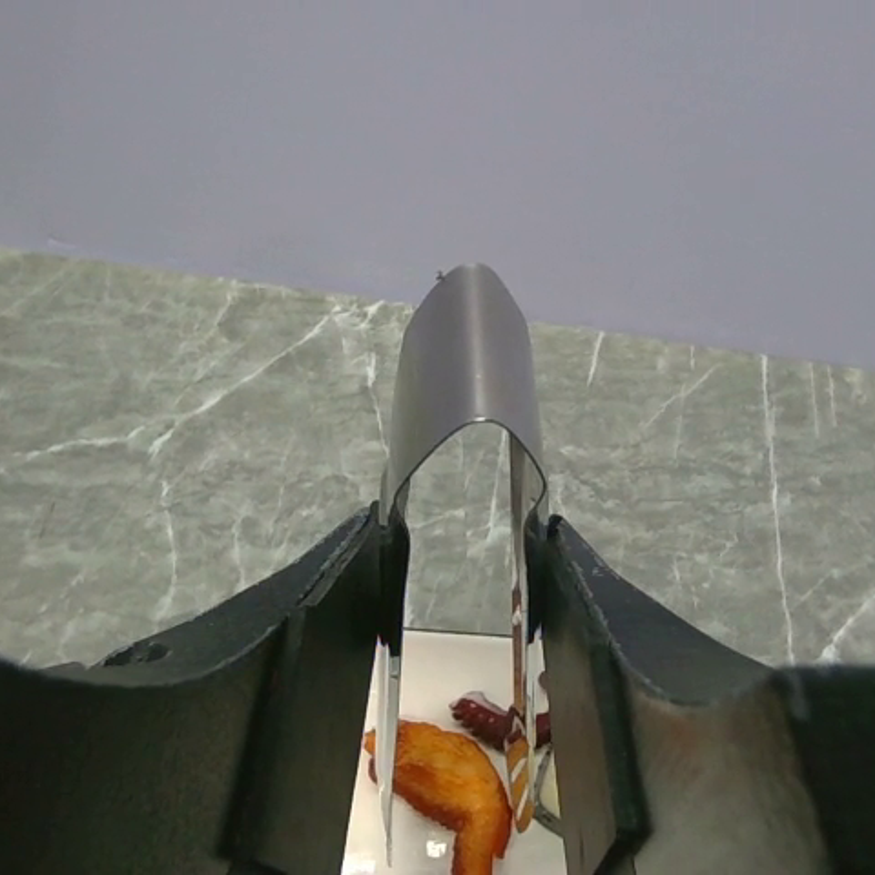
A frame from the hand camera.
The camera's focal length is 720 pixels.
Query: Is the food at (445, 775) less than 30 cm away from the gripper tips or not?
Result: Yes
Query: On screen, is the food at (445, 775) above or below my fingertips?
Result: Below
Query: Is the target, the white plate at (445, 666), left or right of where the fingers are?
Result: left
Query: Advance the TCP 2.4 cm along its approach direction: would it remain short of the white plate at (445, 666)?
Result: Yes
